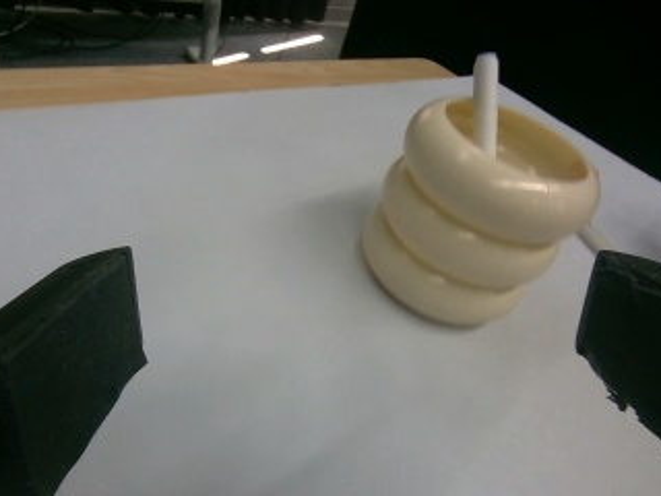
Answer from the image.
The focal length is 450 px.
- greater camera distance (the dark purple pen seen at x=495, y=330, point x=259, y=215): Not in frame.
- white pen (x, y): x=484, y=87
